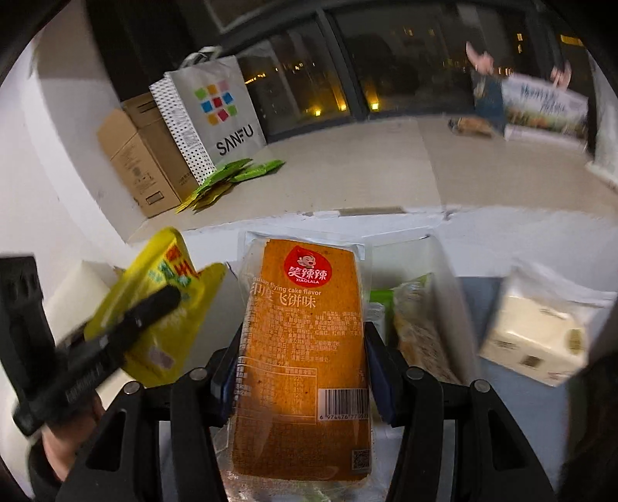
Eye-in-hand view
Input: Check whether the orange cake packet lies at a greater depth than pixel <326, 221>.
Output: nope
